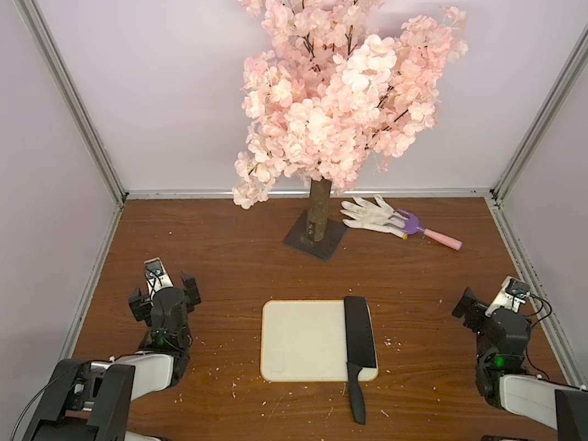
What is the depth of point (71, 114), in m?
1.010
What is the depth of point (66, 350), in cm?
97.4
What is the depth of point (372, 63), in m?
0.521
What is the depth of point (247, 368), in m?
0.892
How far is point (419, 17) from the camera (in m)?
0.732
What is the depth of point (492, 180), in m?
1.254
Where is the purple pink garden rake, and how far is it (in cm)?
(413, 226), 113.6 cm
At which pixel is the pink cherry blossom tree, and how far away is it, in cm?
(327, 96), 61.7 cm
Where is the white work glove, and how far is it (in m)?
(358, 211), 1.187 m
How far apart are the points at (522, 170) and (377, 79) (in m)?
0.839
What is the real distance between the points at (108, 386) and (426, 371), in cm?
68.3
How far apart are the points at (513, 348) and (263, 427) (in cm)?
49.6
